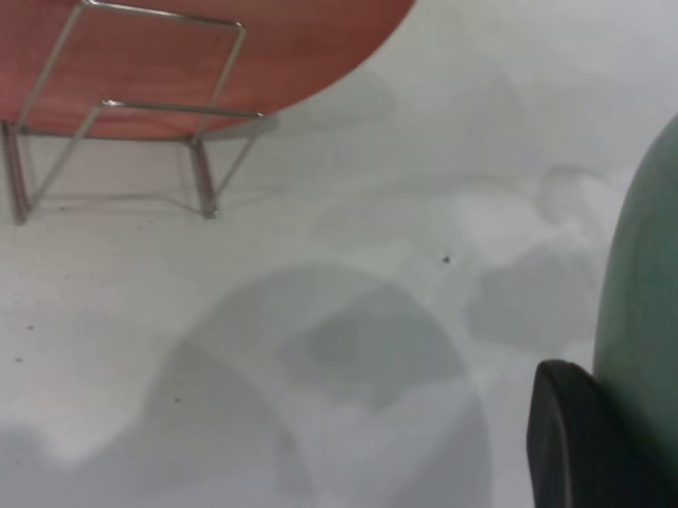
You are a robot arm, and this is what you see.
**Question:** Estimate how far from the lens the pink plate at 298,54 is.
Options: 0.30 m | 0.16 m
**Answer:** 0.30 m

**Question:** Between the plate rack at 148,107 and the spot at pixel 599,228, which is nearer the lens?
Options: the plate rack at 148,107 | the spot at pixel 599,228
**Answer:** the plate rack at 148,107

**Question:** From where this photo was taken, how far away is the spot at pixel 52,159?
Options: 0.29 m | 0.43 m
**Answer:** 0.29 m

